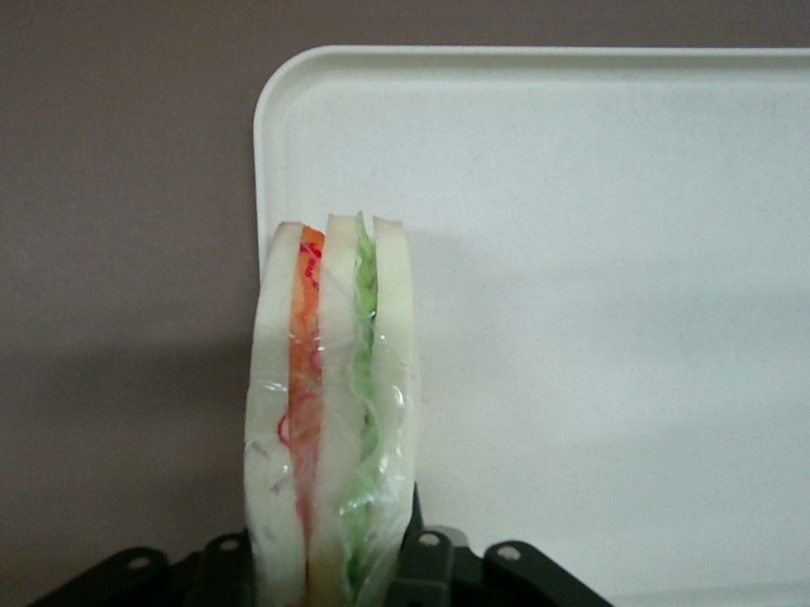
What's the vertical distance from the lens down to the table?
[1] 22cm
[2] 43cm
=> [1]
